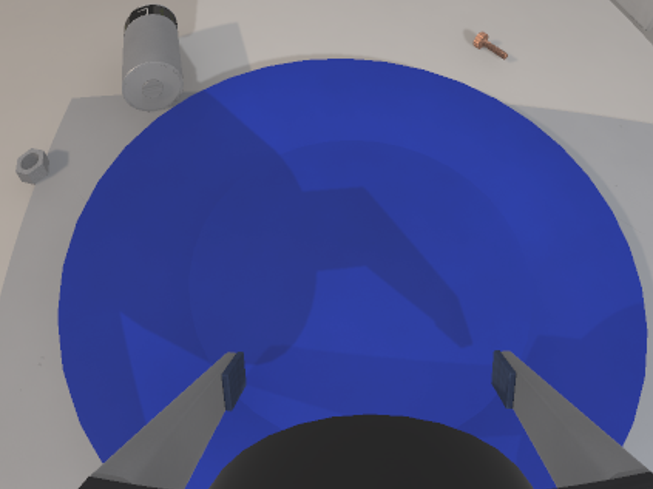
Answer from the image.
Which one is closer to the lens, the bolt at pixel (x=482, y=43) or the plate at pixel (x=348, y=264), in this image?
plate
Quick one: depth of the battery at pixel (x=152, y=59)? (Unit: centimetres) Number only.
22.0
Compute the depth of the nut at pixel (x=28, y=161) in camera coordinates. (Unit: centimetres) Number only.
22.0
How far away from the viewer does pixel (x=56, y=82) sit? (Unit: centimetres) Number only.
26.1
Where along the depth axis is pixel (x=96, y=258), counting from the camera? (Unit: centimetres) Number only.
18.5
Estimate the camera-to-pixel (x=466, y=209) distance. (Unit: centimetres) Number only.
21.6
